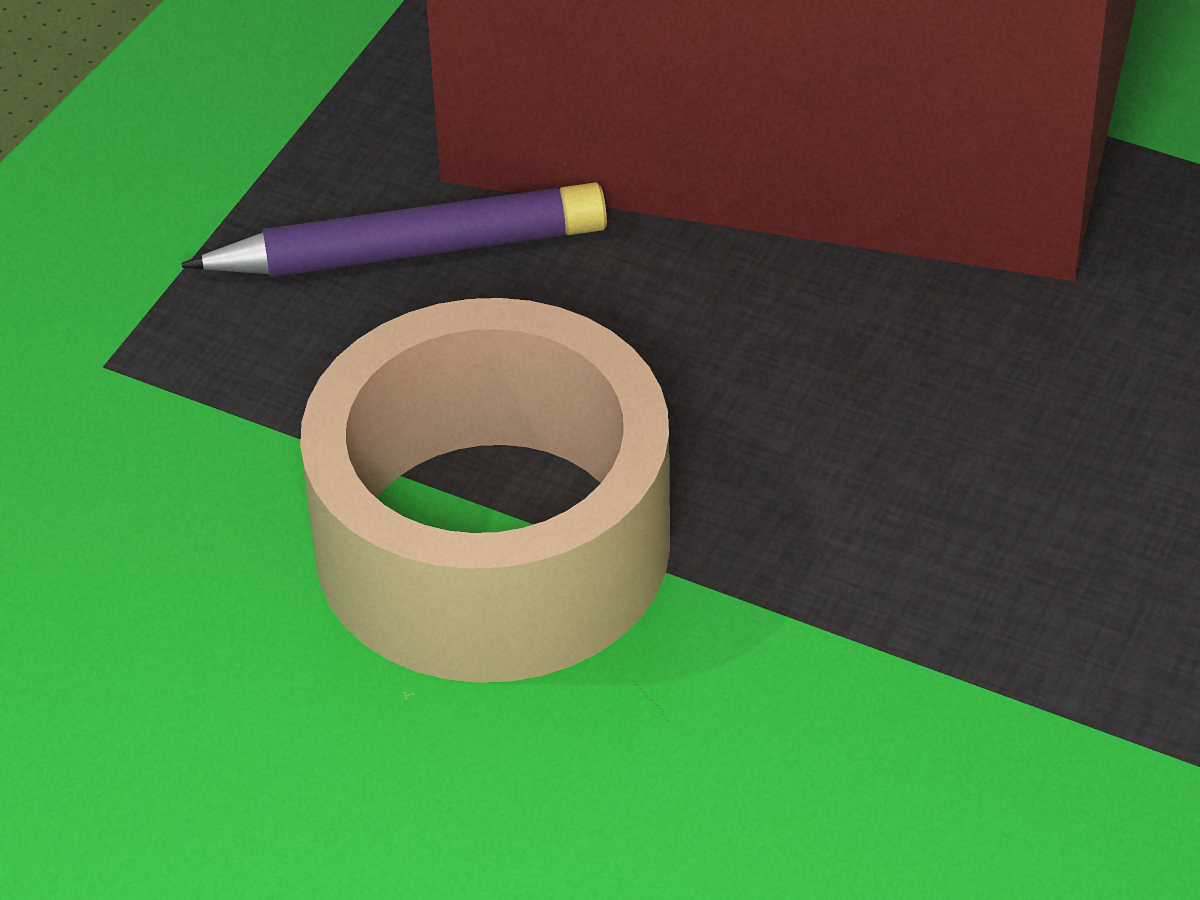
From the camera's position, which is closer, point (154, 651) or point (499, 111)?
point (154, 651)

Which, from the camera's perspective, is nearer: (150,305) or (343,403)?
(343,403)

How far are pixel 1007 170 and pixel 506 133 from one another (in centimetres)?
15.5

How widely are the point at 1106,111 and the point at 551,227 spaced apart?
17.5cm

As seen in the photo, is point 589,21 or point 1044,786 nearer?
point 1044,786

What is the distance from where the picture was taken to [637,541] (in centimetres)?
91.2

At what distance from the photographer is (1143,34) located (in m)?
1.10

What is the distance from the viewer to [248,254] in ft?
3.35

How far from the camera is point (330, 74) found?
3.592ft

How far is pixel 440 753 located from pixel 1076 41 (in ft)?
0.89

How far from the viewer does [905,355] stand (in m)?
1.00

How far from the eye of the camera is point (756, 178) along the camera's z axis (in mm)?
1024

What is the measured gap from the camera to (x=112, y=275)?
3.392 feet

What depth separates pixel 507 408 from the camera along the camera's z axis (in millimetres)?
970

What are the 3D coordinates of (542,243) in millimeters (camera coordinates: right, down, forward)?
(-18, -64, 1039)

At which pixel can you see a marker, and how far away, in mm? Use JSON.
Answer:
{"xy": [413, 232], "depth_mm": 1025}

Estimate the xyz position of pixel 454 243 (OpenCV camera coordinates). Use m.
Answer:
(-0.044, -0.063, 1.028)

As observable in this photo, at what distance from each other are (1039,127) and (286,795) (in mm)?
293
